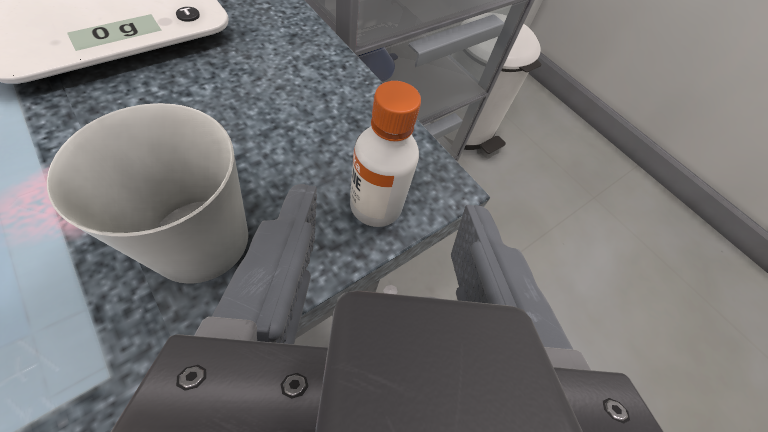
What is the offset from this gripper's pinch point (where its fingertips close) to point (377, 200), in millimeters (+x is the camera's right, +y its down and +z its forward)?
(-5, -12, 50)

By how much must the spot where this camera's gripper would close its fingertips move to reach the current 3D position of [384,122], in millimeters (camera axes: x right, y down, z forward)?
(-1, -46, 9)

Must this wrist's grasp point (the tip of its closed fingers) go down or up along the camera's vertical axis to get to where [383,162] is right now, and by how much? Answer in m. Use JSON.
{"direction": "up", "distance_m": 0.030}

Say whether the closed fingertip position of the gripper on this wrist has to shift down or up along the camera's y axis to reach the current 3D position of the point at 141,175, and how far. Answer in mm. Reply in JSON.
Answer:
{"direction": "up", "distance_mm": 25}

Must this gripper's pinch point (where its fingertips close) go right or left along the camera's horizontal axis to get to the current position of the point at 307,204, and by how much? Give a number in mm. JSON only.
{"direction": "left", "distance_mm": 30}

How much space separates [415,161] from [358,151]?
3.1 centimetres

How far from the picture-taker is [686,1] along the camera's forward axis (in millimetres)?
1066

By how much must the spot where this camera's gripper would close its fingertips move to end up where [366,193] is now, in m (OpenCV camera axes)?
(-0.012, -0.016, 0.048)

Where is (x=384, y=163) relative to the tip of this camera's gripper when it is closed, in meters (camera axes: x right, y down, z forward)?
(-0.001, -0.030, 0.027)

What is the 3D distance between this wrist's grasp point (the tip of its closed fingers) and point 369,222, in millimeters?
75

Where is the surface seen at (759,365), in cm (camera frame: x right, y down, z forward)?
(107.8, 42.9, 102.8)

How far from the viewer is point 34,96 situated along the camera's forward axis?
25.9cm

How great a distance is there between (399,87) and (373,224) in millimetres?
94

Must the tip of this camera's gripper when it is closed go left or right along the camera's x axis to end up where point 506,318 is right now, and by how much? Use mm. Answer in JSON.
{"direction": "right", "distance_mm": 17}

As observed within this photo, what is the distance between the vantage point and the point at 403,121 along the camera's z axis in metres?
0.165

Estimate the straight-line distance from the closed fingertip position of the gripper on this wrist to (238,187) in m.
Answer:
0.078

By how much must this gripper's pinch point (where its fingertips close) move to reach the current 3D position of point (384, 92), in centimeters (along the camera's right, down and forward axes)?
(-0.1, -6.0, 0.7)

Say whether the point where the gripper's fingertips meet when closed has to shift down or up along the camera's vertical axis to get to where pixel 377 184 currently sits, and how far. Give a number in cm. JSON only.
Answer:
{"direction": "up", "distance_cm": 2.0}

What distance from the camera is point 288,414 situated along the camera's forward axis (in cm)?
5.9

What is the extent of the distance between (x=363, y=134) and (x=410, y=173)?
0.033 metres
